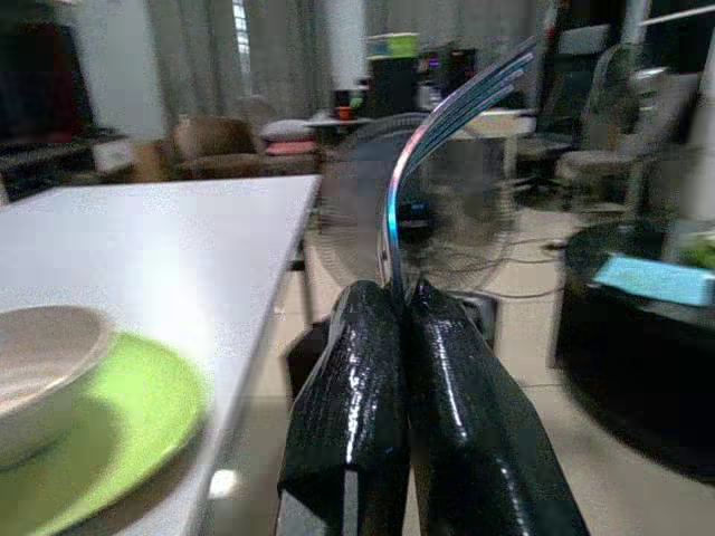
1. Give the depth of pixel <690, 308> relative to the camera.
A. 1996 millimeters B. 934 millimeters
B. 934 millimeters
2. please estimate depth for pixel <628, 274>
A. 3911 millimeters B. 1071 millimeters C. 561 millimeters D. 2047 millimeters
B. 1071 millimeters
3. How far from the camera would you say pixel <340, 200> is?
A. 623 millimeters B. 941 millimeters C. 1420 millimeters
B. 941 millimeters
